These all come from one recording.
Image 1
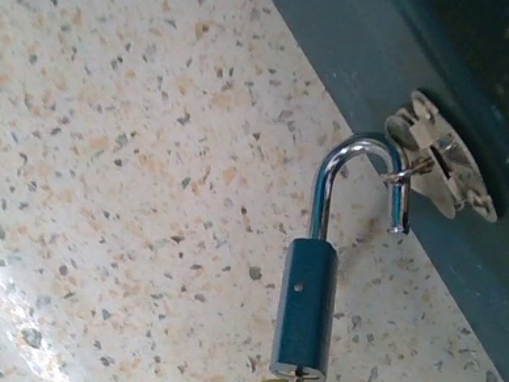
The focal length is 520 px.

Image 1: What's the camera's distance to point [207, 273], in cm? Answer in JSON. {"answer_cm": 13.9}
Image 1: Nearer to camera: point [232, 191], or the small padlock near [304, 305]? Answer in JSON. {"answer": "small padlock near [304, 305]"}
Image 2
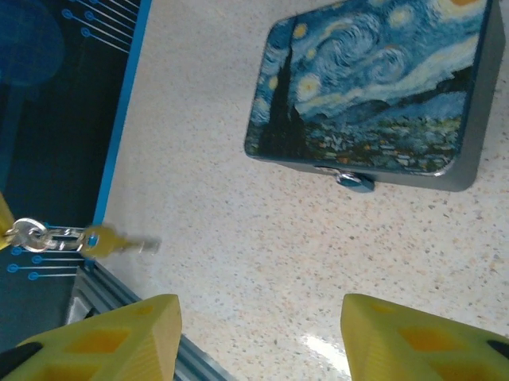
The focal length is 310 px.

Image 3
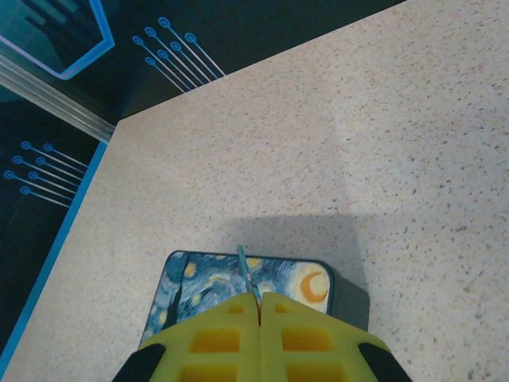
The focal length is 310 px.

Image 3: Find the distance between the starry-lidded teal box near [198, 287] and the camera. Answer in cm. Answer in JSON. {"answer_cm": 25.9}
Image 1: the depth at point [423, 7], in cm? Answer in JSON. {"answer_cm": 6.7}
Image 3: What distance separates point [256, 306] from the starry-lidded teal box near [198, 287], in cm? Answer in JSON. {"answer_cm": 19.0}
